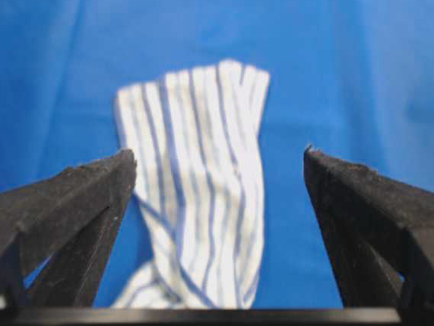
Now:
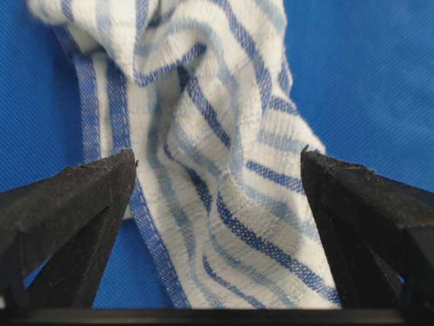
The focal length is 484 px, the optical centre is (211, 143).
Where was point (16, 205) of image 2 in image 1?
on the gripper
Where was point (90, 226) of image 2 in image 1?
on the gripper
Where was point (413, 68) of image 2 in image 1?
[309, 235]
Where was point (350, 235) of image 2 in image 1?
on the gripper
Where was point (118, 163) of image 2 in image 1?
on the gripper
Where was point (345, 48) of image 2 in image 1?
[273, 225]
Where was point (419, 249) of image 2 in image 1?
on the gripper
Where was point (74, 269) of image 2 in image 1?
on the gripper
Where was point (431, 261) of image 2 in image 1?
on the gripper
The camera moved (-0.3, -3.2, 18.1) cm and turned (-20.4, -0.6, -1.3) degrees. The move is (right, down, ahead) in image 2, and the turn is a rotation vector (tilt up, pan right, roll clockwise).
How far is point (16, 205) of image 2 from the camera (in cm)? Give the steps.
In image 1: it moves with the camera, so can't triangulate
Depth by eye ~ 10.5 cm
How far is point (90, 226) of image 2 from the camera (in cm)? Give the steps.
In image 1: it moves with the camera, so can't triangulate
Depth by eye ~ 14.0 cm
